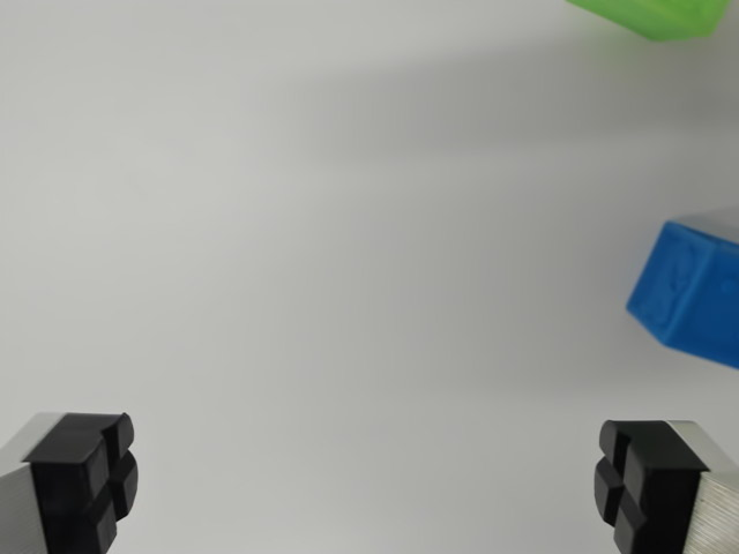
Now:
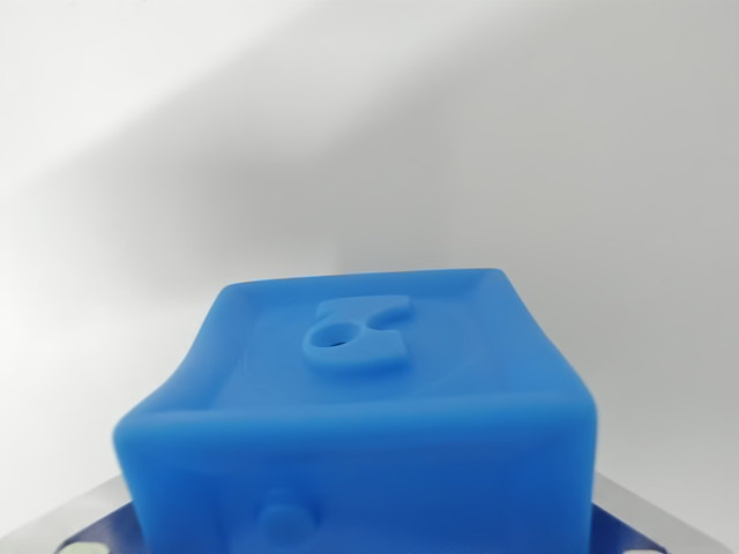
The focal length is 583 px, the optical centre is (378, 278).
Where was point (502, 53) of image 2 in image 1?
out of view
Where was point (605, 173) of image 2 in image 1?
out of view
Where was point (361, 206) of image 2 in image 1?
[718, 217]
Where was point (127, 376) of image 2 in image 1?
[583, 251]
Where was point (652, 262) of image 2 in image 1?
out of view
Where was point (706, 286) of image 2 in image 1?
out of view
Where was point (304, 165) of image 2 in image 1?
[705, 193]
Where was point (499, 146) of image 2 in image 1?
out of view
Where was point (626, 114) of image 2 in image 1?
out of view
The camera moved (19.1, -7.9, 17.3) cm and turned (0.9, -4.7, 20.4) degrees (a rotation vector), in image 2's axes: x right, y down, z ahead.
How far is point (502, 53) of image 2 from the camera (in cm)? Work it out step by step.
Same point in image 1: out of view, so can't triangulate
Depth ≈ 12.3 cm
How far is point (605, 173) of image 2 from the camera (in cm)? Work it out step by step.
Same point in image 1: out of view, so can't triangulate
Depth ≈ 13.1 cm
